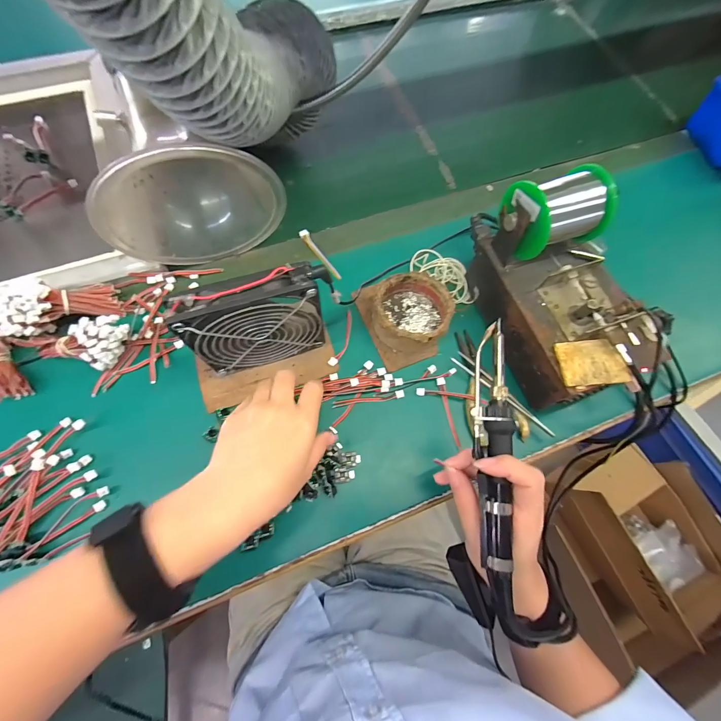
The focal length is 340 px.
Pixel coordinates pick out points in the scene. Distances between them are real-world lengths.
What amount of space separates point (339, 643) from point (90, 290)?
1.429 ft

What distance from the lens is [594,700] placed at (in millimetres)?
277

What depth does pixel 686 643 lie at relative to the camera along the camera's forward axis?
0.59m

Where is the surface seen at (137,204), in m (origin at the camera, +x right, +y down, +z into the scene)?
(-0.227, -0.159, 0.344)

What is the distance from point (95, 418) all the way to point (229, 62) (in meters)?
0.34

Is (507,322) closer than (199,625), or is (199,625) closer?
(507,322)

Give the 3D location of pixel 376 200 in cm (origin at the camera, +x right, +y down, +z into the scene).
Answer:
(2.3, -22.3, 47.1)

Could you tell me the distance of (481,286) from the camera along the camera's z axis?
390 millimetres

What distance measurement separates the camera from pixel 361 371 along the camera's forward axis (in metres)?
0.37

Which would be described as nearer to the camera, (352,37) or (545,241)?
(545,241)

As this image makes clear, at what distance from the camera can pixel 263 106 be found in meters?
0.30

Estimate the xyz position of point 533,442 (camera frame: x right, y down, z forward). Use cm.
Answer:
(18.8, 8.9, 36.7)

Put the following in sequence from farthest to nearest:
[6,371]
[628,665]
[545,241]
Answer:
1. [628,665]
2. [6,371]
3. [545,241]

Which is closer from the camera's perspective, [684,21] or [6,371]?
[6,371]

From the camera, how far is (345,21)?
1.988 ft

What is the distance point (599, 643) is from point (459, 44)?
1.14m

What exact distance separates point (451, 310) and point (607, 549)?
66.5cm

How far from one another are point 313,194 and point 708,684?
4.700 feet

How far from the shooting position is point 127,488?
325mm

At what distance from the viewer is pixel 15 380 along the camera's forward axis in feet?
1.11

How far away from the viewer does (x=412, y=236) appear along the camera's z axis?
44.8cm

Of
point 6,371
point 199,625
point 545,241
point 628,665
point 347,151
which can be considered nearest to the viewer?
point 545,241

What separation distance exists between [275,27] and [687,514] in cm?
107.6
